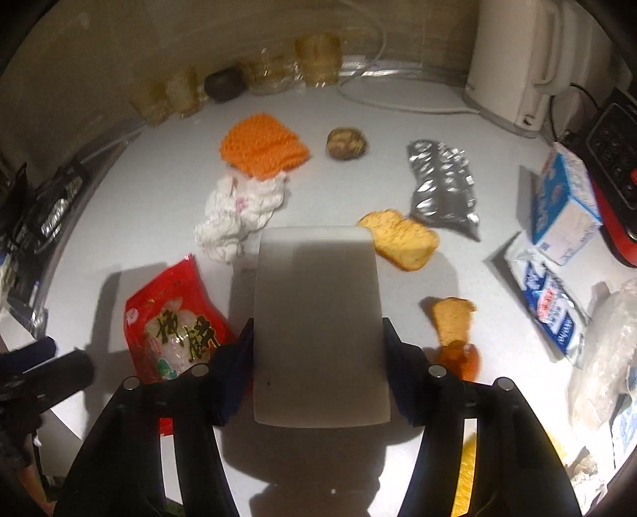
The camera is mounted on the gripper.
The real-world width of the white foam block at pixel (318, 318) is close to 6cm.
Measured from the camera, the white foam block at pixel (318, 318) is 11cm away.
